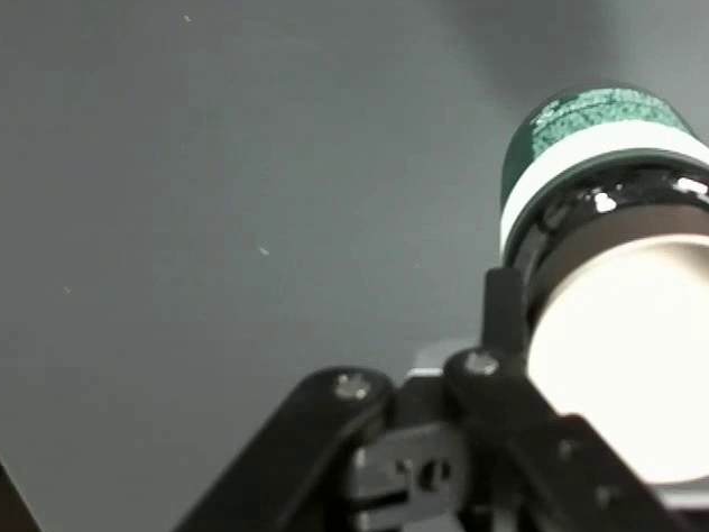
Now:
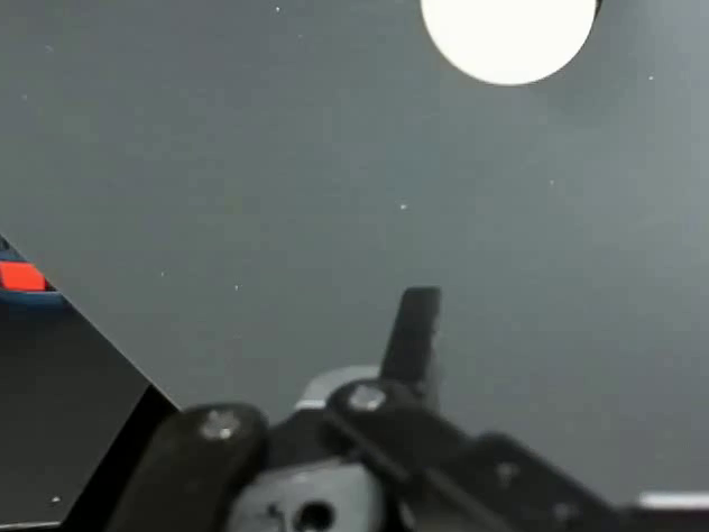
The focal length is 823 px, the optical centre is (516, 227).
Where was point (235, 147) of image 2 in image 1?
[103, 144]
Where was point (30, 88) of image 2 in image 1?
out of view
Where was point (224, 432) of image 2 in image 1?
on the gripper
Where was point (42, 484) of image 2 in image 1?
out of view
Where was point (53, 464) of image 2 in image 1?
out of view
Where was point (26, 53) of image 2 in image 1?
out of view
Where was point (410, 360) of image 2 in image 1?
on the gripper
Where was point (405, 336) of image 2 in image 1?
on the gripper
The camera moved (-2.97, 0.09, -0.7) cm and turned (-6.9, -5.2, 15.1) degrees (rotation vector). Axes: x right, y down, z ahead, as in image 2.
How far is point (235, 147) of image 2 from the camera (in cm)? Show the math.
Same point in image 1: (103, 144)
Lens distortion: small
Corrected for the turn = (103, 144) rotated by (6.9, 5.2, -15.1) degrees = (168, 147)
Disparity in x = 168 - 235 = -67 px
Pixels from centre = 168 - 516 = -348 px
Depth = (focal length · move right - pixels from centre · move ahead) / disparity = (823 · (-2.97) - (-348) · (-0.7)) / (-67) = (-2444.31 - 243.6) / (-67) = -2687.91 / (-67) = 40.1 cm
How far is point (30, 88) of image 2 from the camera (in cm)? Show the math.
Same point in image 1: out of view, so can't triangulate
Depth by eye ≈ 39.8 cm
